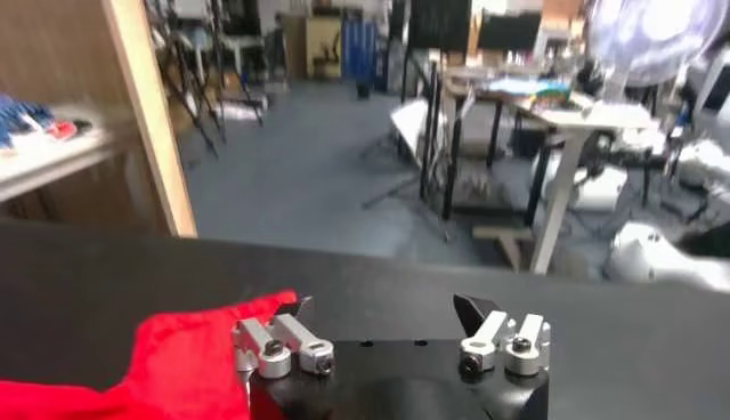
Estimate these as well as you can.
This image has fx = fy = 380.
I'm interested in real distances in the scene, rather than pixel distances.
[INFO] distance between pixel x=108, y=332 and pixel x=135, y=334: 2.5 cm
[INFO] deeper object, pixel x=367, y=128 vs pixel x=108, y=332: pixel x=367, y=128
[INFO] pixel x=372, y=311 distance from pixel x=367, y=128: 351.7 cm
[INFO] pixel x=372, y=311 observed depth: 35.8 cm
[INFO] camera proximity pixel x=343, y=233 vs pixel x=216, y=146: pixel x=343, y=233
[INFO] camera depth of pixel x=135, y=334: 32.7 cm
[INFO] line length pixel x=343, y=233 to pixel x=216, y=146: 176.5 cm
